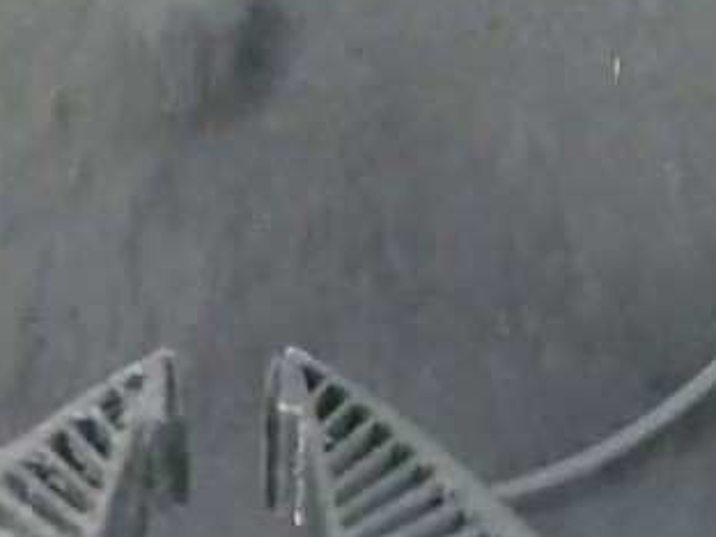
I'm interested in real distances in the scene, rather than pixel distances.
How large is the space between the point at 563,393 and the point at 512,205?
0.112 ft

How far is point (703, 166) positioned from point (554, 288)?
0.034 meters

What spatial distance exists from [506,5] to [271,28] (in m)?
0.044

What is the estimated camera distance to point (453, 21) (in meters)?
0.197

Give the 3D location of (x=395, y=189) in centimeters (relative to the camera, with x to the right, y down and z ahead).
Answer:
(0.7, -1.4, 19.1)

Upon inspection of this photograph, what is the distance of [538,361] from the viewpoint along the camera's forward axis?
18.4 centimetres

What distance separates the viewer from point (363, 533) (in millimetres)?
102

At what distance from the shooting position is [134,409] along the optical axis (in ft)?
0.385

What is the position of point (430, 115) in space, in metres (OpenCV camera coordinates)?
(0.013, -0.028, 0.193)

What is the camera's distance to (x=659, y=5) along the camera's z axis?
0.196 metres

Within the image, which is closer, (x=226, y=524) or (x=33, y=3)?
(x=226, y=524)

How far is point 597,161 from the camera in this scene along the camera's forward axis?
0.191 m

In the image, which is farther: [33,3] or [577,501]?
[33,3]

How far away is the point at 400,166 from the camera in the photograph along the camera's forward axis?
192 millimetres

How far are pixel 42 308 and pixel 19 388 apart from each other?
0.050ft

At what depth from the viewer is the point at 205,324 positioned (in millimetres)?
186

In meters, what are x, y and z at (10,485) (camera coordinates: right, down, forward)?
(-0.035, 0.022, 0.103)

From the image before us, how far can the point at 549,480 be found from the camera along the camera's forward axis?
0.179m

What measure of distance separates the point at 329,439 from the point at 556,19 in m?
0.110

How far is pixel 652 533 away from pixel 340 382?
0.254 feet
